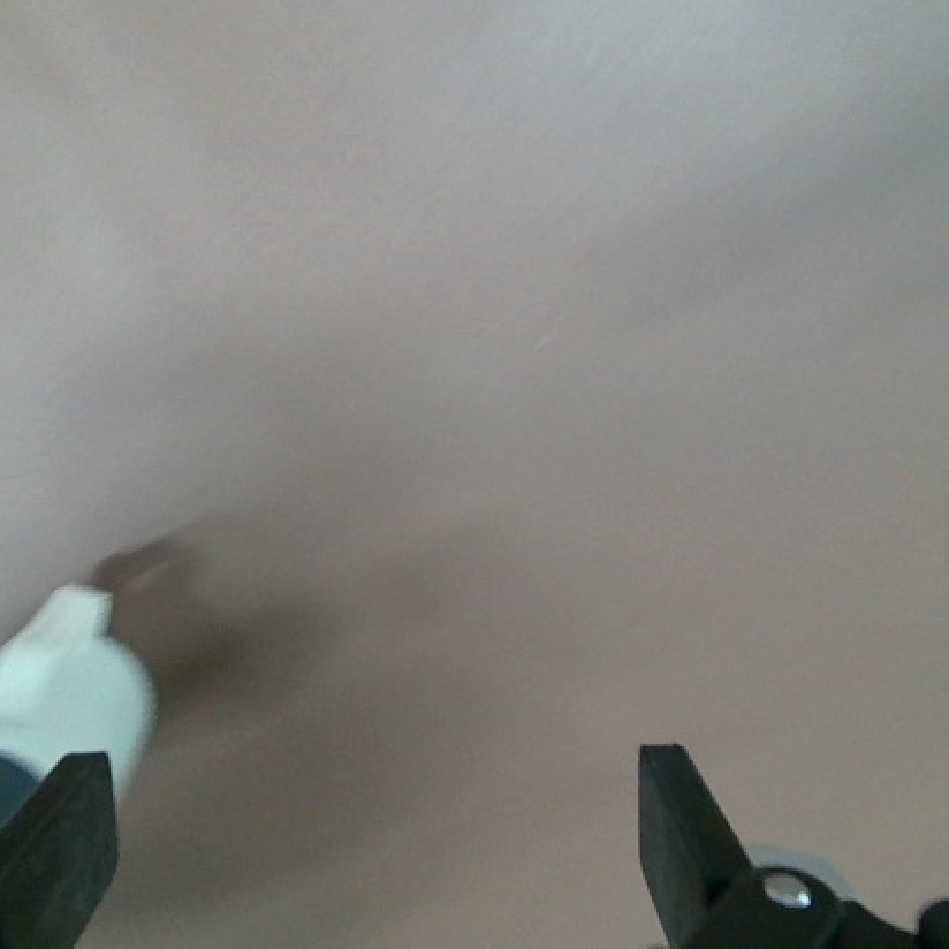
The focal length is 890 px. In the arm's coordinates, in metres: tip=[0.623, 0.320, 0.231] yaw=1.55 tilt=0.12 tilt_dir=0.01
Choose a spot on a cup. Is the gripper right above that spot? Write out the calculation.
Cup: at (63, 687)
Going straight down, the gripper lands at: (408, 447)
Gap right in the image ≈ -0.131 m
Gap up in the image ≈ -0.076 m
Image right, in the arm's axes = (cos(yaw), sin(yaw)) = (cos(1.55), sin(1.55)) = (0.021, 1.000)
Image up, in the arm's axes = (-sin(yaw), cos(yaw)) = (-1.000, 0.021)
Move = gap right * image right + gap up * image up = -0.131 * (0.021, 1.000) + (-0.076) * (-1.000, 0.021) = (0.073, -0.133) m
New position = tip + move = (0.623, 0.320) + (0.073, -0.133) = (0.696, 0.187) m
Distance to move = sqrt(0.073^2 + (-0.133)^2) = 0.152 m
Lined up (within 0.02 m)? 0.152 >= 0.02, so no
